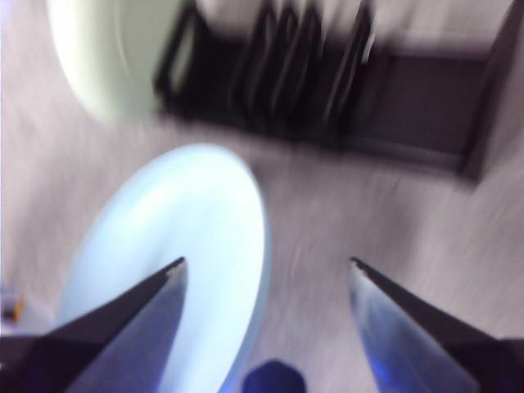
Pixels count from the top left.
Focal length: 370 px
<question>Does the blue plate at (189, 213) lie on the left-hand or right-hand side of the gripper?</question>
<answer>Hmm, left.</answer>
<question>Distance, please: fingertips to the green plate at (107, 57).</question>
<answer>Around 274 millimetres, I'd say.</answer>
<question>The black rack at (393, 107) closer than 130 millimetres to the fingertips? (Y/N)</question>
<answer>N.</answer>
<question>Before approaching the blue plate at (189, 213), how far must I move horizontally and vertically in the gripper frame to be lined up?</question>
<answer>Move the gripper 74 millimetres left and 69 millimetres down.</answer>
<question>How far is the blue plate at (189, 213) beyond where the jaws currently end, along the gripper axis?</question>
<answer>202 millimetres ahead.</answer>
